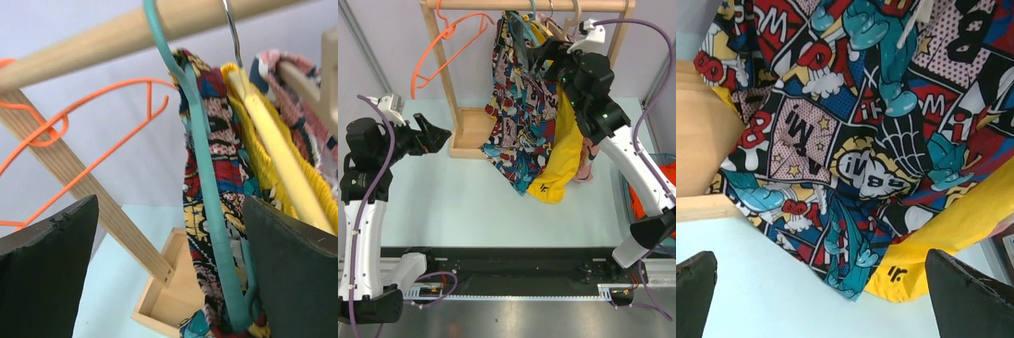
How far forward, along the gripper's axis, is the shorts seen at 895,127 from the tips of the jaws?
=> Roughly 268 millimetres ahead of the tips.
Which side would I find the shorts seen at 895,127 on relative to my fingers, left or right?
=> Going by the photo, right.
